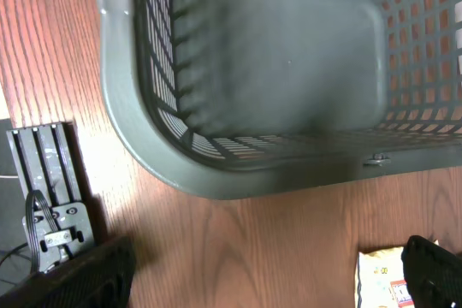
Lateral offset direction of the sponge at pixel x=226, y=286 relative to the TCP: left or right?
not in frame
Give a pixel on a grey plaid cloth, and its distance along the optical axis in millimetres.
no grey plaid cloth in this image
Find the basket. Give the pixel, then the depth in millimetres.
x=246, y=171, 174 mm
